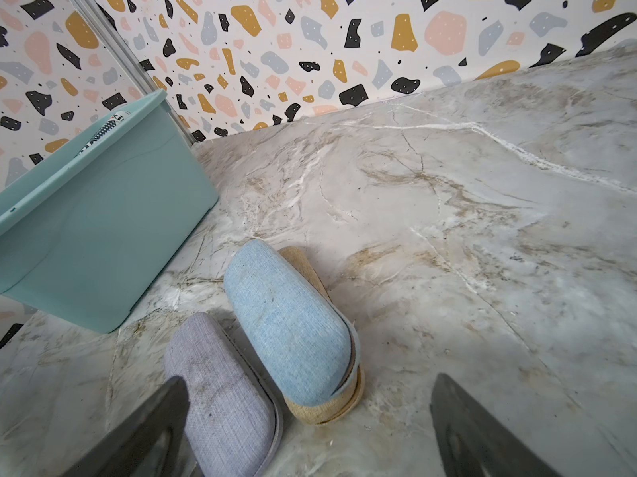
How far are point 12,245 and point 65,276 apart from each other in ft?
0.185

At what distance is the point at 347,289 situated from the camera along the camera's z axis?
0.263 m

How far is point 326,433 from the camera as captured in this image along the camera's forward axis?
0.638ft

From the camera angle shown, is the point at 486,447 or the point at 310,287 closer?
the point at 486,447

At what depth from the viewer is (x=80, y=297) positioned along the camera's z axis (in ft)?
1.035

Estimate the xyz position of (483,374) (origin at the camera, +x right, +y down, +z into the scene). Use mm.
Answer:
(110, 84, 183)

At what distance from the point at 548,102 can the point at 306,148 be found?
0.329 meters

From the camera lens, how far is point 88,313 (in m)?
0.327

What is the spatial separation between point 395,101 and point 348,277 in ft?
1.085

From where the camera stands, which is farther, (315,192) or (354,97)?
(354,97)

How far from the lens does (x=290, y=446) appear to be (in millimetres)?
197

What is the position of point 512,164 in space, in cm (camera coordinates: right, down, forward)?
(19.9, -7.2, 28.3)

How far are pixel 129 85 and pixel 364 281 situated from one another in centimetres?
77.2

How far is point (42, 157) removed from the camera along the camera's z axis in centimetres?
53.9

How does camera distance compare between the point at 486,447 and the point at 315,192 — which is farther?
the point at 315,192

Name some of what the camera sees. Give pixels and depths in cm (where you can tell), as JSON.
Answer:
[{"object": "light blue case", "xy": [288, 322], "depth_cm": 18.6}, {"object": "tan case", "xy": [322, 409]}]

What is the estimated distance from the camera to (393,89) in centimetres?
49.7

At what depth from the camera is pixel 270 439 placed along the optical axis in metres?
0.184
